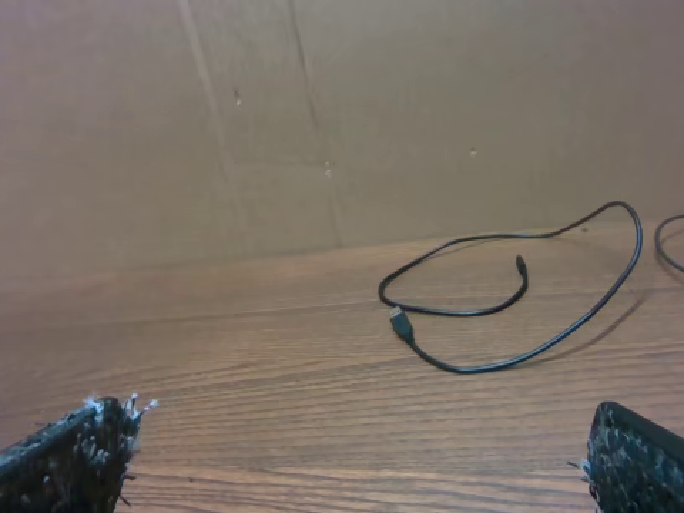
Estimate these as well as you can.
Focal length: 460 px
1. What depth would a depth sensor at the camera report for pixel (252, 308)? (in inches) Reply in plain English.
Its depth is about 22.0 inches.
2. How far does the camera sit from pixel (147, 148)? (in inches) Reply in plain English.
Pixel (147, 148) sits about 26.6 inches away.
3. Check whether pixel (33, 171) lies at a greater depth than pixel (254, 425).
Yes.
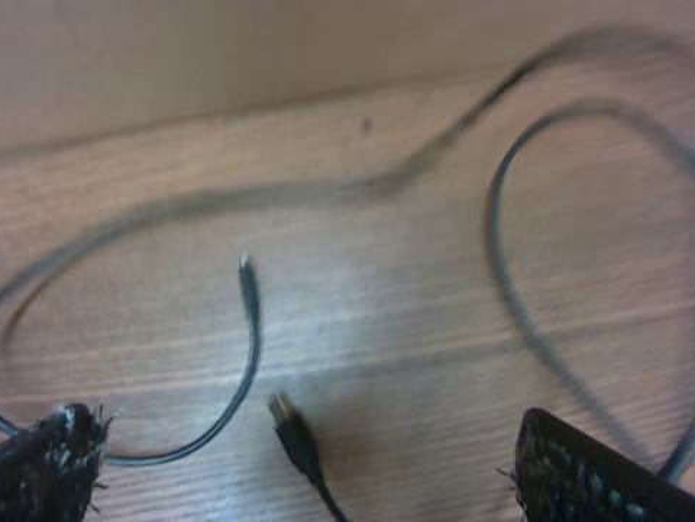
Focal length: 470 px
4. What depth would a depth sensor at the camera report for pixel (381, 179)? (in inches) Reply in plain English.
Its depth is about 11.3 inches.
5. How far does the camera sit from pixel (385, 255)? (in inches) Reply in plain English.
Pixel (385, 255) sits about 10.8 inches away.
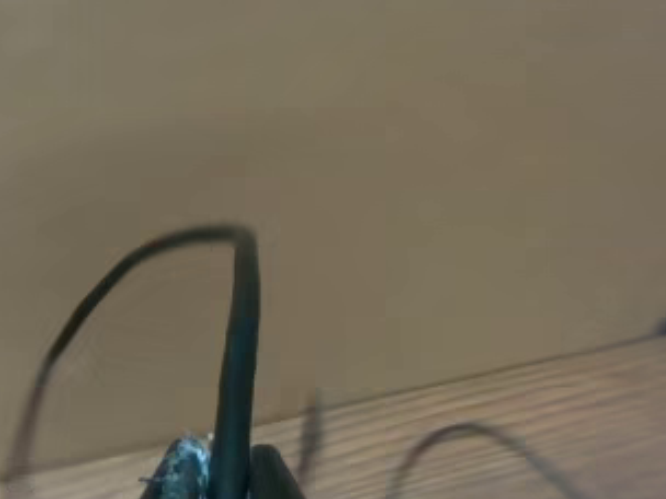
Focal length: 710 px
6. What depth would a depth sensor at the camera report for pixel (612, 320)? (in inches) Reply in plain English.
Its depth is about 23.8 inches.
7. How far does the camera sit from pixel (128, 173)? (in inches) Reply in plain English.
Pixel (128, 173) sits about 12.8 inches away.
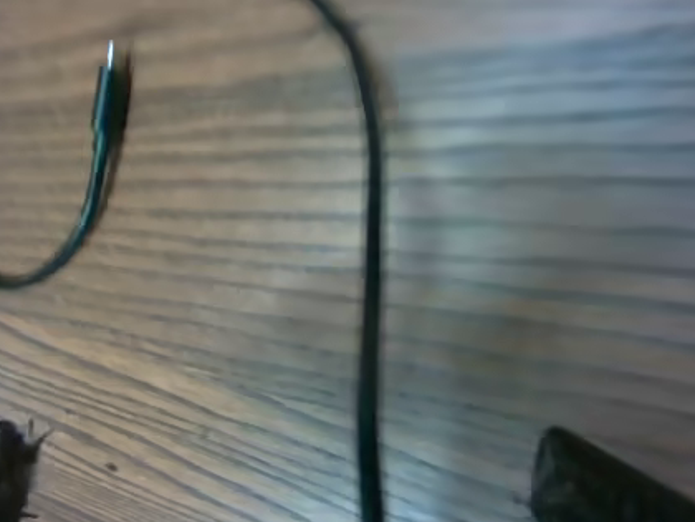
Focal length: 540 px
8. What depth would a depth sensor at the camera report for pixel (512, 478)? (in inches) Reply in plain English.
Its depth is about 6.2 inches.
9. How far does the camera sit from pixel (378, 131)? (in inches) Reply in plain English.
Pixel (378, 131) sits about 6.2 inches away.
